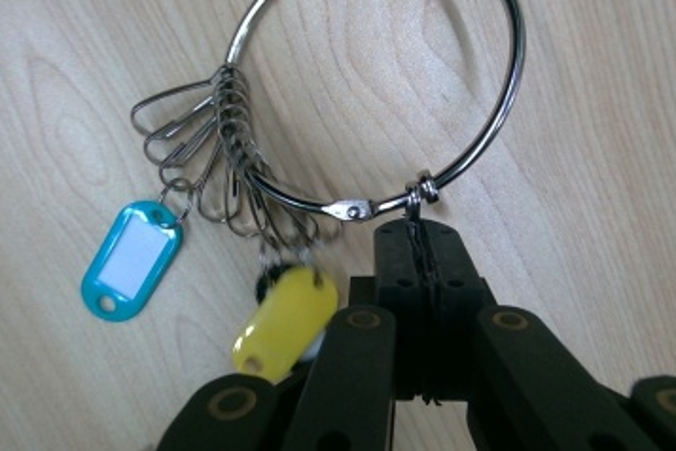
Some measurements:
Along the viewing direction, how far away is the blue tag at (133, 262)? In inches, please. Answer in JSON.
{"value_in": 5.5}
Looking at the picture, what's the actual width of the blue tag at (133, 262)? In inches, please. Answer in JSON.
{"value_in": 0.9}
